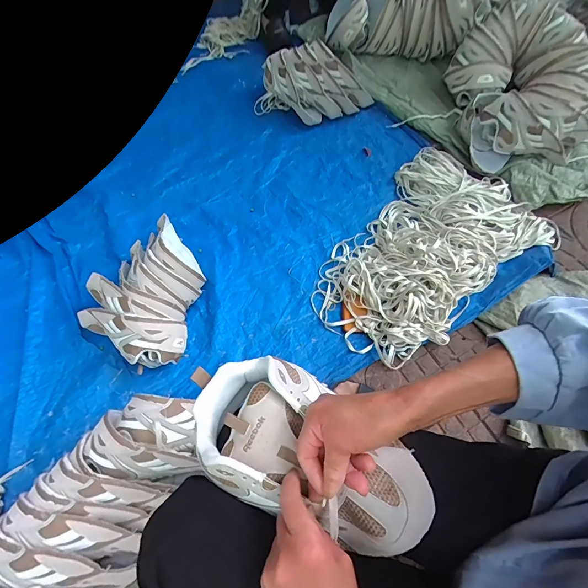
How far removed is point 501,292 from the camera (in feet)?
2.512

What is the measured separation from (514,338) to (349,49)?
4.092ft

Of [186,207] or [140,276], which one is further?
[186,207]

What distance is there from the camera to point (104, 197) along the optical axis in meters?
1.000

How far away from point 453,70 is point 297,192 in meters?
0.588

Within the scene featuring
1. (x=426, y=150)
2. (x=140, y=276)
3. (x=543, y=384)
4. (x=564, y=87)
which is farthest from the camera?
(x=426, y=150)

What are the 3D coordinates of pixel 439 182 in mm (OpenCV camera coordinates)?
(387, -296, 898)

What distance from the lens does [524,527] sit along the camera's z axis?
0.291 meters

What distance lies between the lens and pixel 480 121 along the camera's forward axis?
0.918m

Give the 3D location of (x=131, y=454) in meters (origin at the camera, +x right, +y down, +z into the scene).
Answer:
(-0.268, 0.263, 0.554)

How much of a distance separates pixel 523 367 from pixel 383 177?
0.811m

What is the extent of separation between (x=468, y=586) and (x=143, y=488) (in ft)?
1.561

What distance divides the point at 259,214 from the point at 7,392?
728 millimetres

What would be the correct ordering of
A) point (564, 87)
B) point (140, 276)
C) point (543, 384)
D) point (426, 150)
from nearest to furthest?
point (543, 384) → point (140, 276) → point (564, 87) → point (426, 150)

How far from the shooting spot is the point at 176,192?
100.2 cm

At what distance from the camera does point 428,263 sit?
766 mm

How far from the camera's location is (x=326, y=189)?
0.971 metres

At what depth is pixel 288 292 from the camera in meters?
0.839

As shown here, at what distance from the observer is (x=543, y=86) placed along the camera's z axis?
805 millimetres

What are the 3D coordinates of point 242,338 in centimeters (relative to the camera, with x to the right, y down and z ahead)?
(-11.9, 10.4, 78.8)

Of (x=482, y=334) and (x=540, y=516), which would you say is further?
(x=482, y=334)

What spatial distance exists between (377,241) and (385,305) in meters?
0.187

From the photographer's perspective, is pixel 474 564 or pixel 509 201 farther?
pixel 509 201
